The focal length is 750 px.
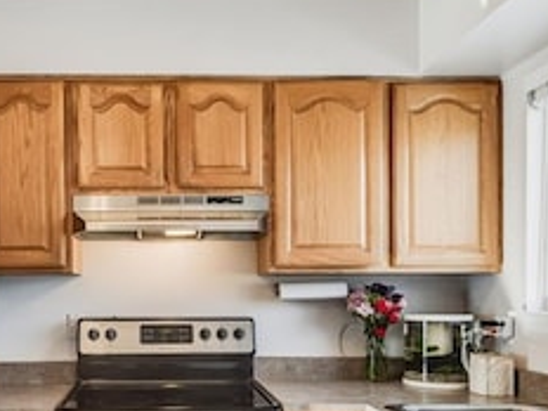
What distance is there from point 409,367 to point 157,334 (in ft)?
3.42

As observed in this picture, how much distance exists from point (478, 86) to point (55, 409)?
2.05 meters

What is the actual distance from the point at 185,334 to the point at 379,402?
2.84ft

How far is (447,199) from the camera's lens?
3079mm

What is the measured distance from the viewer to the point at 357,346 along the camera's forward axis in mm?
3258

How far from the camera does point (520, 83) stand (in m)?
3.03

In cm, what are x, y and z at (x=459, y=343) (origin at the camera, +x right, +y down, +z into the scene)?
(74, 57, 315)

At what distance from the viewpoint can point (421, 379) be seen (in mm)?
3031

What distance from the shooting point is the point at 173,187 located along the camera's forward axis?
2.89m

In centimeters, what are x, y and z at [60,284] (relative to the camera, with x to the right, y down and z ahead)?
(-91, 34, 307)

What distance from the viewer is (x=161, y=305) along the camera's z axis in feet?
10.2

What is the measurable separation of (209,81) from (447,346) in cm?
142

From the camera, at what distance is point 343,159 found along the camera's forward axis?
3.01 metres

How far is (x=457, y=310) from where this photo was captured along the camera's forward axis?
3.36m

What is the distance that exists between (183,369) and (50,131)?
110 cm

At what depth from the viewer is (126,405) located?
8.28 ft

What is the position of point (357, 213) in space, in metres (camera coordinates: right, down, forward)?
(0.31, 0.04, 3.00)

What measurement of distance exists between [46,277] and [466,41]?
1.83 meters
